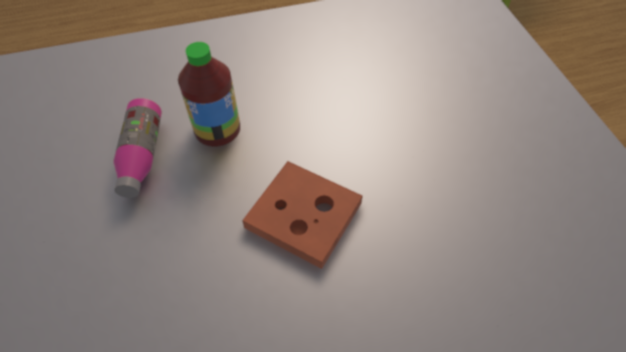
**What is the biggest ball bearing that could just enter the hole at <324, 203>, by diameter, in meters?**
0.025 m

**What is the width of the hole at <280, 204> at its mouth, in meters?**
0.016 m

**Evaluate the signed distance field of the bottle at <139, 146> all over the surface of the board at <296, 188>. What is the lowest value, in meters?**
0.142 m

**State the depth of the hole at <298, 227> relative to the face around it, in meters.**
0.012 m

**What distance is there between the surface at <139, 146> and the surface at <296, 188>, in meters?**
0.216 m

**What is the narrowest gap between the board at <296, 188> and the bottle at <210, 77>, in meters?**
0.096 m

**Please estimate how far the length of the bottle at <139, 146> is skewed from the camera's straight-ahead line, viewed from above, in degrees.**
2°

